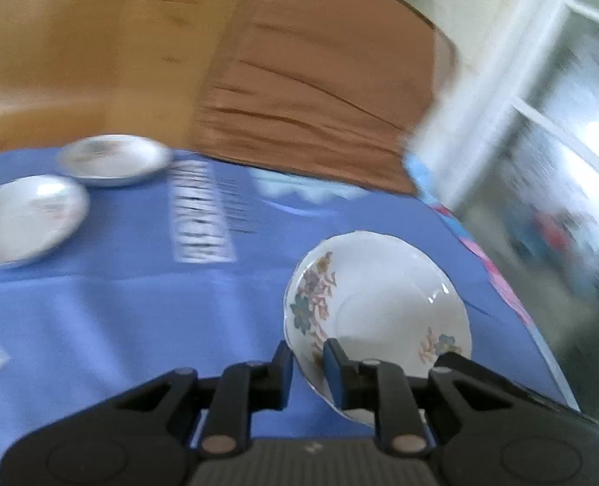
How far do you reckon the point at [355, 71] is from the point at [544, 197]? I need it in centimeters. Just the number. 38.4
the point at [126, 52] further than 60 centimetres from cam no
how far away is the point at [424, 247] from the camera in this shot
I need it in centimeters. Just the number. 36.3
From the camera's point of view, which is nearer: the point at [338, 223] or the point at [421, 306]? point at [421, 306]
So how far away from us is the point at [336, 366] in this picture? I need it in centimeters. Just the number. 10.6
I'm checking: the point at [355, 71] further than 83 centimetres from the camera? no
